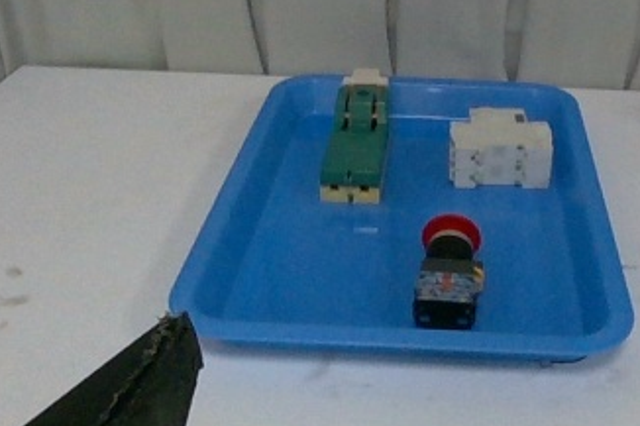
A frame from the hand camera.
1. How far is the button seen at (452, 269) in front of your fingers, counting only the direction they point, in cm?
approximately 29.7 centimeters
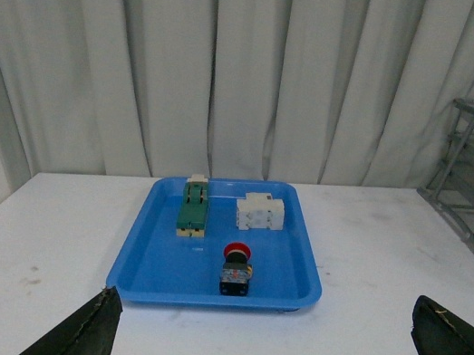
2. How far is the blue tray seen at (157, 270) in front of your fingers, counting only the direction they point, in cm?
approximately 32.5 centimeters
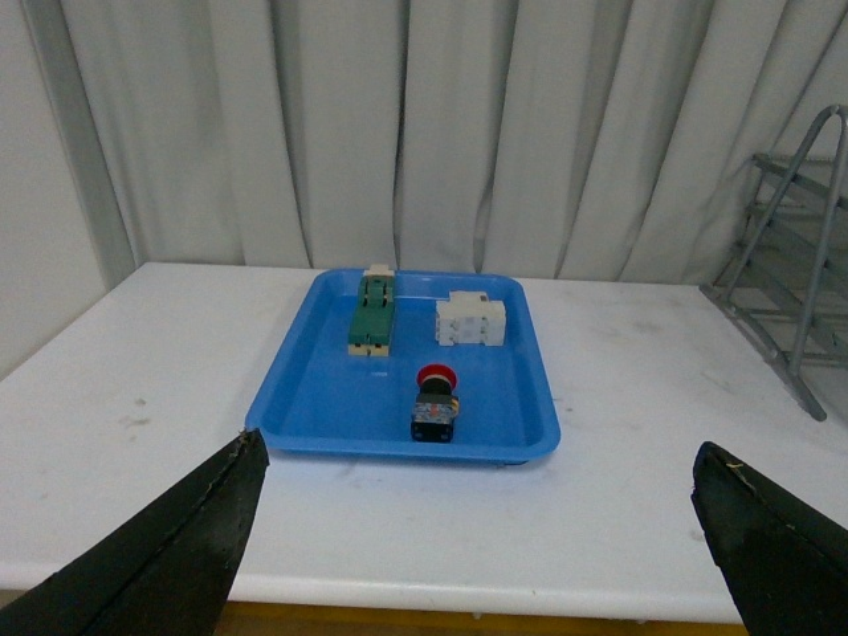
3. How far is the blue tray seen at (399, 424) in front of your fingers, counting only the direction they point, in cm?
approximately 30.0 centimeters
